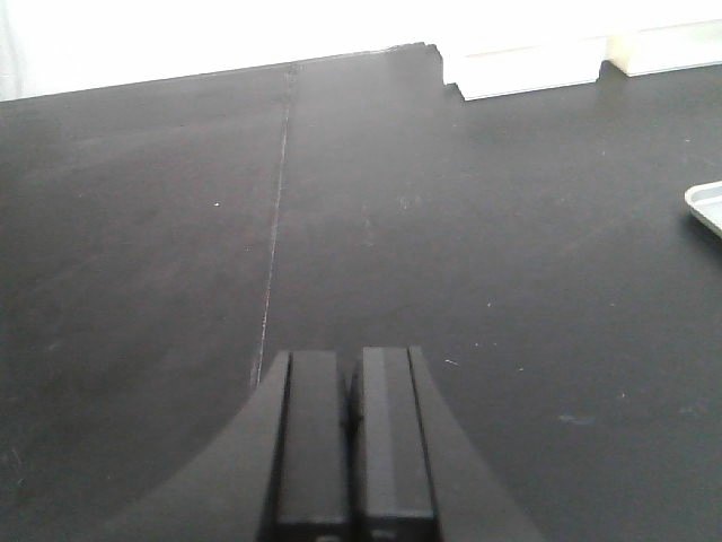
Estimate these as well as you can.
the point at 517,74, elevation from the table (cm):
2.2
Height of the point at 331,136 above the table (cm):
0.0
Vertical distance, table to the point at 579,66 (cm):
2.1
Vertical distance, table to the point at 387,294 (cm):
0.0
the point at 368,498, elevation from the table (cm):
15.4
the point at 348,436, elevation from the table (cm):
14.9
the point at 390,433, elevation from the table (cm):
15.1
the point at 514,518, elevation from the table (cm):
15.4
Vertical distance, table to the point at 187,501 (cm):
16.0
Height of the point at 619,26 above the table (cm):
6.0
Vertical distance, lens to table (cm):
22.4
